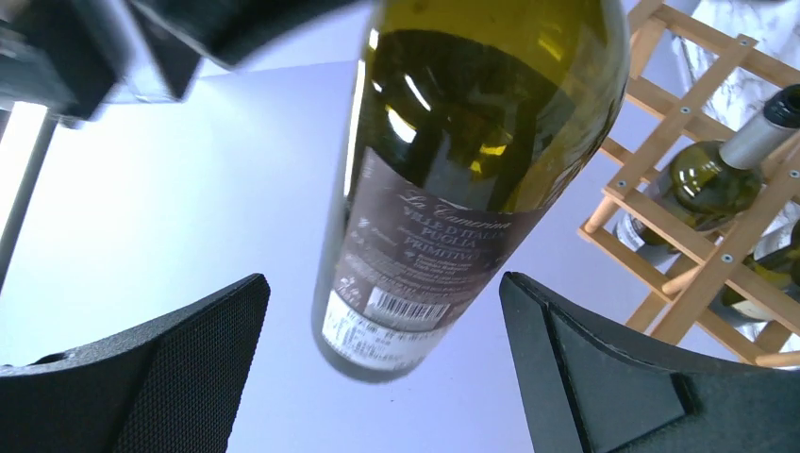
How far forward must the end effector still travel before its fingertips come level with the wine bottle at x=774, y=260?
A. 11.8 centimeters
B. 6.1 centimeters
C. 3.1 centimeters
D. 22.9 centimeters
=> A. 11.8 centimeters
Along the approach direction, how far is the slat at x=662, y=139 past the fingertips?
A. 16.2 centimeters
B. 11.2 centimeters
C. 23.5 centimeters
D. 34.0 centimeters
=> C. 23.5 centimeters
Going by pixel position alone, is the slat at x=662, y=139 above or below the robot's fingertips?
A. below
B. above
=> B. above
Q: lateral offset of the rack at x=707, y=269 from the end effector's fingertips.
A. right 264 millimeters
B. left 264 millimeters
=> A. right 264 millimeters
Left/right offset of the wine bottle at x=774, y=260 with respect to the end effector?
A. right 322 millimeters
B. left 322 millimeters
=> A. right 322 millimeters
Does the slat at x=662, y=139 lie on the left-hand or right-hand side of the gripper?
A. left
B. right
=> B. right
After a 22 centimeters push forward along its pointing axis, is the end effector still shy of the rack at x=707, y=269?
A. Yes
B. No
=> B. No
